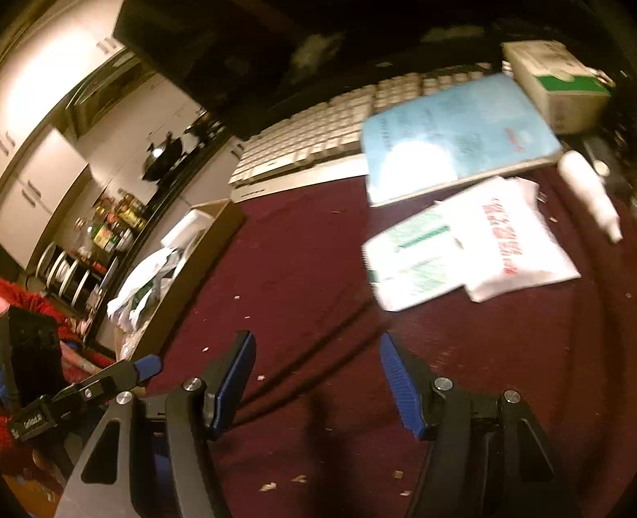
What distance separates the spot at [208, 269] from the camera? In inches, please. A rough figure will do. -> around 12 inches
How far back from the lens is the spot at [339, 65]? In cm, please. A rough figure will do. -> around 25 centimetres
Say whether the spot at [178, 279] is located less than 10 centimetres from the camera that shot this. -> no
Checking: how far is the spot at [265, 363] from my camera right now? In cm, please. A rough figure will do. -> around 17 centimetres
